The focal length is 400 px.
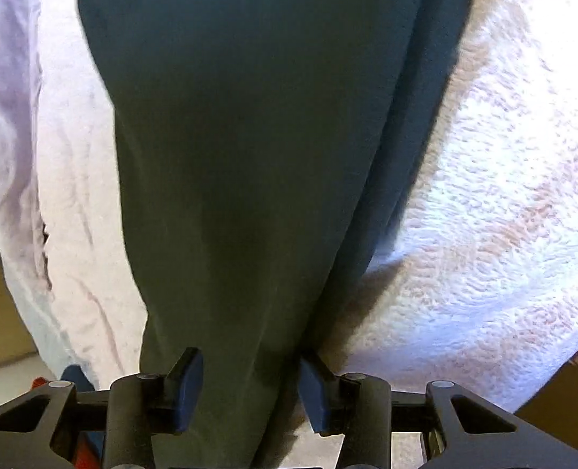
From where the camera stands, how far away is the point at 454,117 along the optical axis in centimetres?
11.9

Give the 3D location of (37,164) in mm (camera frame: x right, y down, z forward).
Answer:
(-385, -117, 520)

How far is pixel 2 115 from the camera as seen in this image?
525mm

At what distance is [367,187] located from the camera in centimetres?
11.9

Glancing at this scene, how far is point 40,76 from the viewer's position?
0.450m

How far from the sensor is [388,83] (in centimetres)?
10.7

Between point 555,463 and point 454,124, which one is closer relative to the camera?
point 555,463

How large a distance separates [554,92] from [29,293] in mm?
859

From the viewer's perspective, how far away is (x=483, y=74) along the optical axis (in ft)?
0.366

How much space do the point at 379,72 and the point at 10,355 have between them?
215.9 centimetres

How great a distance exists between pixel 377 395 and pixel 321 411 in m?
0.016

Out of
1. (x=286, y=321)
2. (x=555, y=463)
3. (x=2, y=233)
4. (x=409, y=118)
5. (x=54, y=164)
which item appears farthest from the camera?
(x=2, y=233)

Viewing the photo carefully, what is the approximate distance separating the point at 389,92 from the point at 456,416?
3.41 inches

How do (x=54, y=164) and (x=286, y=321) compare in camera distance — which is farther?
(x=54, y=164)

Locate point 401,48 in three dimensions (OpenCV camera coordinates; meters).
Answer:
(0.034, -0.055, 0.105)

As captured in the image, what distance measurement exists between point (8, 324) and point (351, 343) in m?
2.217

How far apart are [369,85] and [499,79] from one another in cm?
4.6

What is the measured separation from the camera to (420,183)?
5.06 inches

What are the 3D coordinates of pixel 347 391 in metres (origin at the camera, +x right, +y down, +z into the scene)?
(0.016, 0.040, 0.096)

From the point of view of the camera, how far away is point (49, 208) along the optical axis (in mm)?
521

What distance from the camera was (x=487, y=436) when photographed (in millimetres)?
63

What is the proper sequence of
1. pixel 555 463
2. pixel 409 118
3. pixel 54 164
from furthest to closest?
pixel 54 164
pixel 409 118
pixel 555 463
